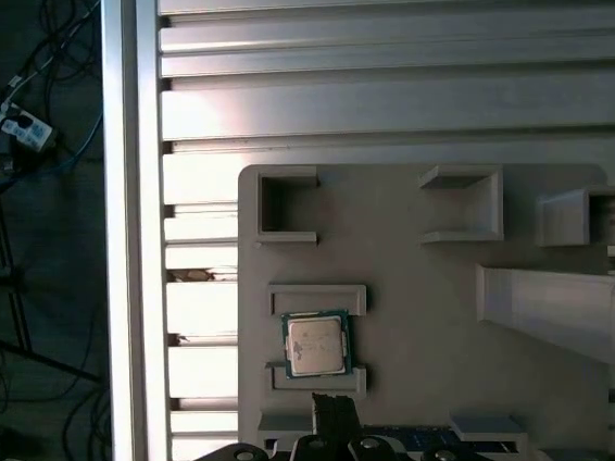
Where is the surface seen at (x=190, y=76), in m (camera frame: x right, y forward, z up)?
(-0.073, 0.271, 0.096)

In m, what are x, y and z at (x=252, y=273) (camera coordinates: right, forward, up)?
(-0.033, 0.257, -0.026)

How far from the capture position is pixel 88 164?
44.05 inches

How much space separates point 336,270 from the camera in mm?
255

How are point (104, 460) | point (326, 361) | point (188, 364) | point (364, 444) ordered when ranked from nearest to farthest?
1. point (364, 444)
2. point (326, 361)
3. point (188, 364)
4. point (104, 460)

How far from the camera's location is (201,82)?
0.272 meters

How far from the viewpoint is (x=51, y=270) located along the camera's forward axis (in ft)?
3.634

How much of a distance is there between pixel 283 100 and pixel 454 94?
0.344ft

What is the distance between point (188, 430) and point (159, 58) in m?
0.234

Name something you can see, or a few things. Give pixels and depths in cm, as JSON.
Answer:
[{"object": "cpu", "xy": [314, 344], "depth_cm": 24.0}, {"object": "silver table", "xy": [390, 101], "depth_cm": 26.6}, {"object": "grey tray", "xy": [423, 327], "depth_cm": 25.3}]

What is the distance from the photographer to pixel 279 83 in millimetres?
269

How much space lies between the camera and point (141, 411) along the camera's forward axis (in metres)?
0.263

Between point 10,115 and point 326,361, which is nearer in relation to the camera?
point 326,361

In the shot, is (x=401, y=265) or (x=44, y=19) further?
(x=44, y=19)

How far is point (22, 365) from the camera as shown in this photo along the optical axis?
110.4 cm

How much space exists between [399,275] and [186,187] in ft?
0.461

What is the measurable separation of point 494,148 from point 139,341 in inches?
9.84

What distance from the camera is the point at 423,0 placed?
268mm
